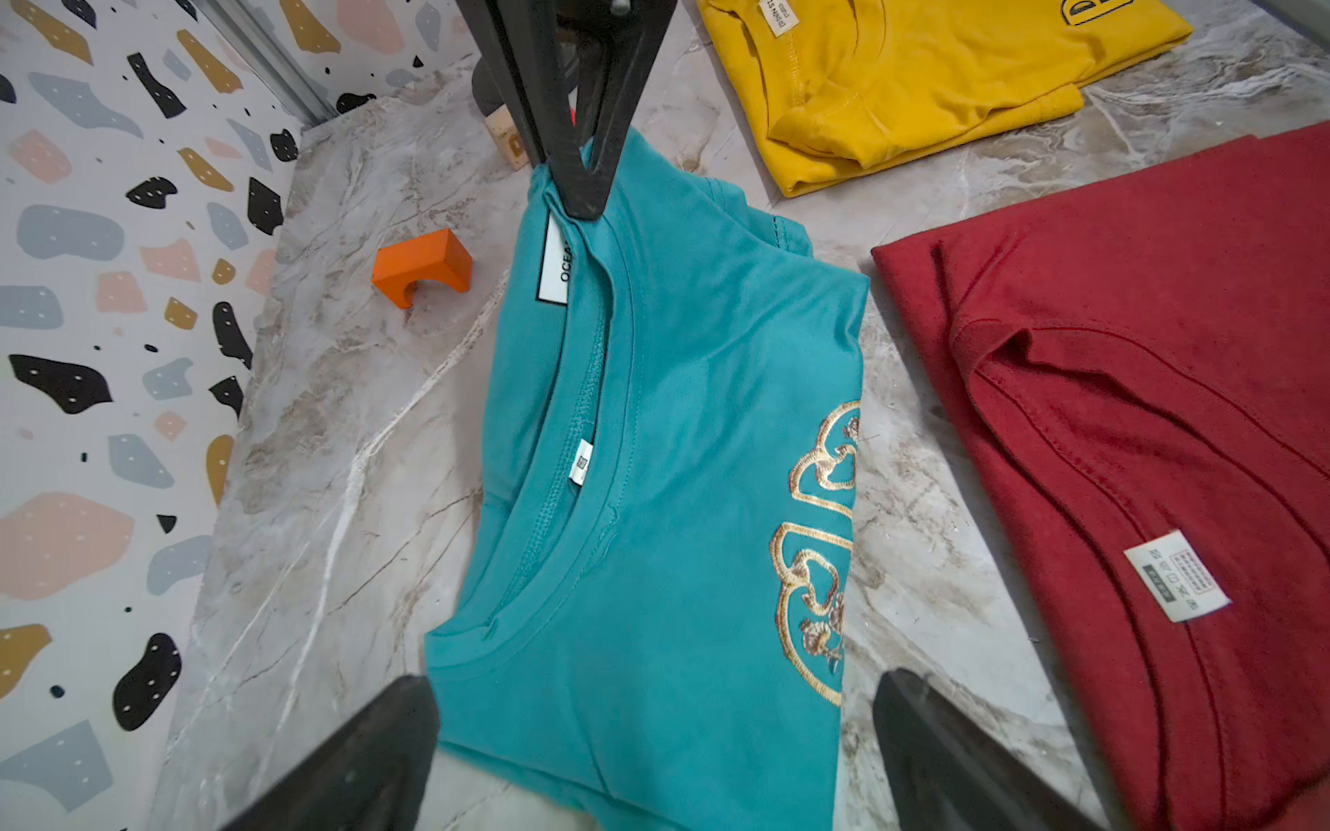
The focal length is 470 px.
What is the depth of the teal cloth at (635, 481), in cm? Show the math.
Actual span: about 16.7 cm
Opposite edges: (483, 472), (854, 496)
Apparent span = sqrt((854 - 483)^2 + (496 - 472)^2) = 372 px
Depth = focal length * actual span / apparent span = 470 * 16.7 / 372 = 21.1 cm
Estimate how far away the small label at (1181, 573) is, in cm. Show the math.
Actual span: about 2.0 cm
Opposite edges: (1153, 594), (1200, 561)
Apparent span = sqrt((1200 - 1153)^2 + (594 - 561)^2) = 57 px
Depth = focal length * actual span / apparent span = 470 * 2.0 / 57 = 16.5 cm
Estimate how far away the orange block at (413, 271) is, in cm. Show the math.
Actual span: about 6.6 cm
Opposite edges: (374, 284), (470, 255)
Apparent span = sqrt((470 - 374)^2 + (284 - 255)^2) = 100 px
Depth = focal length * actual span / apparent span = 470 * 6.6 / 100 = 31.0 cm
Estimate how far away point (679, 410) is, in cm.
23.4
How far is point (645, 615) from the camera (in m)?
0.20
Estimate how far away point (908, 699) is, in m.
0.08
